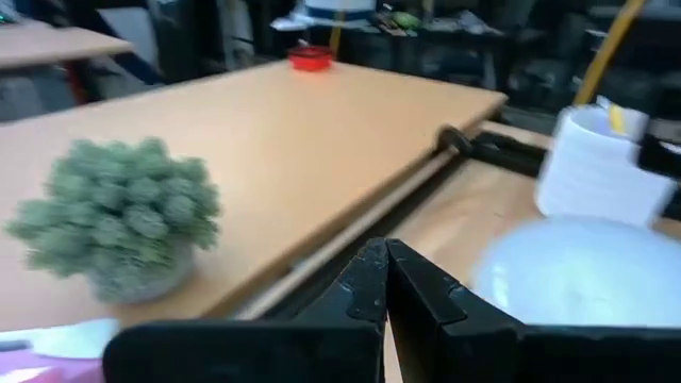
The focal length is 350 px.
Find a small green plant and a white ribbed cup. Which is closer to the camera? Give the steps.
Small green plant: pixel (122, 218), depth ≈ 25.3 cm
White ribbed cup: pixel (601, 168), depth ≈ 34.7 cm
Depths: 25.3 < 34.7
Closer: small green plant
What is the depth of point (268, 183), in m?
0.501
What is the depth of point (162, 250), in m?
0.262
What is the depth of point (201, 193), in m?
0.286
